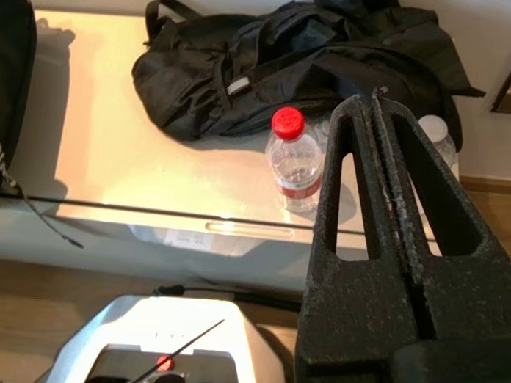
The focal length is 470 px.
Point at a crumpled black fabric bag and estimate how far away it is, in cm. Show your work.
Location: (287, 55)
Edge pixels: (147, 49), (460, 62)
Span in the image = √((460 − 147)² + (62 − 49)²) = 313 px
Physical span ≈ 45.9 cm
Depth = focal length × physical span / span in the image = 470 × 45.9 / 313 = 68.9 cm
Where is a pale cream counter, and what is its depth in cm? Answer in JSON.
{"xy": [96, 155], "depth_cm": 72.8}
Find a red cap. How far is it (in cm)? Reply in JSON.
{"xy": [288, 122], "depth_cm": 47.8}
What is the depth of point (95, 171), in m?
0.715
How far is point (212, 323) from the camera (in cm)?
101.0
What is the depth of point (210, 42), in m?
0.731
